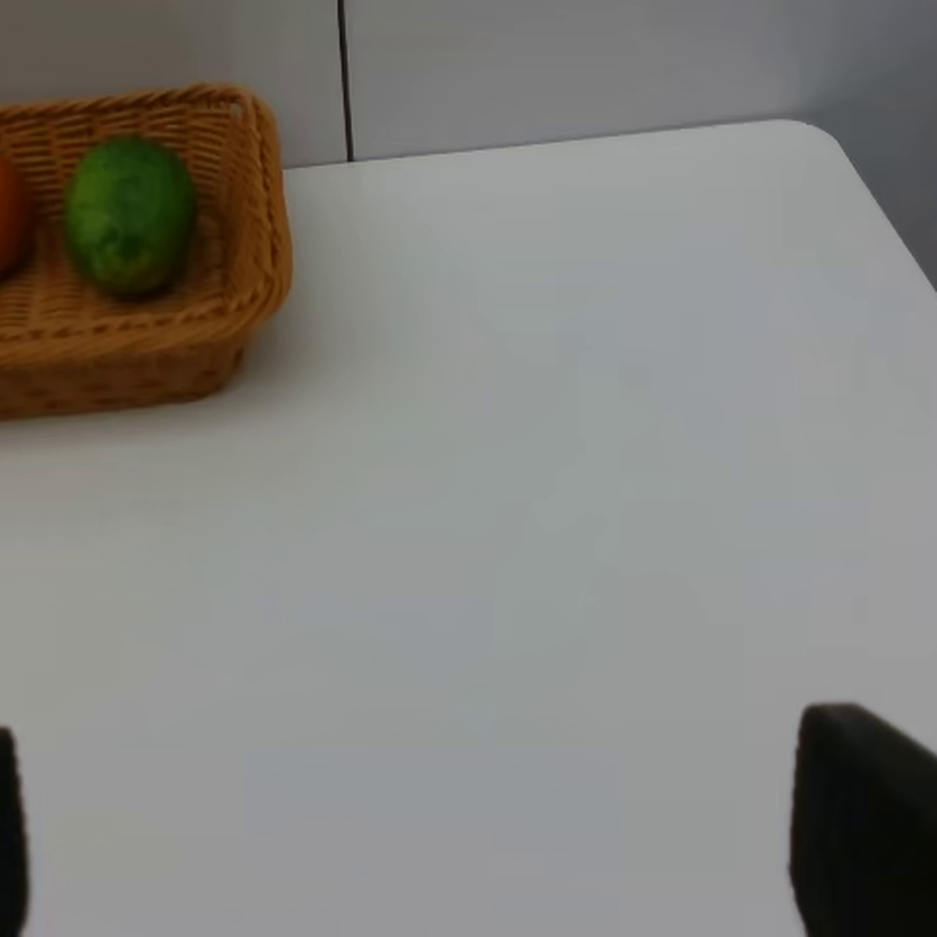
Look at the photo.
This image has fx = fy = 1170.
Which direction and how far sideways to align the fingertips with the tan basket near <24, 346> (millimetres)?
132 left
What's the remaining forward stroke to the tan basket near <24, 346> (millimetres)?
330
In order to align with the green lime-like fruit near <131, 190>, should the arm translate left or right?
left
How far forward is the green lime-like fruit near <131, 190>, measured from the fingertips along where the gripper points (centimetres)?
39.9
